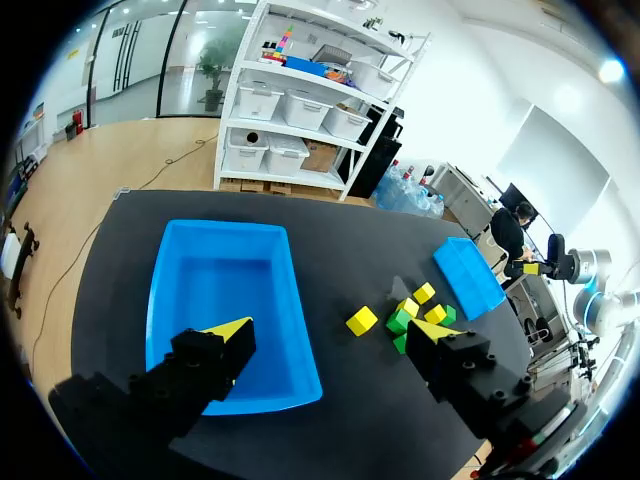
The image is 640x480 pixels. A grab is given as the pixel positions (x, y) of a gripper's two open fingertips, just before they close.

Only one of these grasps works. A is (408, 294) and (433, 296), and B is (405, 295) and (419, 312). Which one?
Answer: A

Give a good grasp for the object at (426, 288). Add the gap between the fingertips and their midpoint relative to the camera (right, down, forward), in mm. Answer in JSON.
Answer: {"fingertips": [[414, 286], [429, 302]], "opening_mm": 50, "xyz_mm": [198, 107, 412]}

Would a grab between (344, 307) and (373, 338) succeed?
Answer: Yes

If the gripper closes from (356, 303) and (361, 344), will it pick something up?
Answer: Yes

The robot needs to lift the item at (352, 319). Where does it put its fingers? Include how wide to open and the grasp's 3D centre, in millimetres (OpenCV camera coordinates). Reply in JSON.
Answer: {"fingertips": [[344, 309], [372, 336]], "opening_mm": 63, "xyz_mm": [45, 122, 310]}

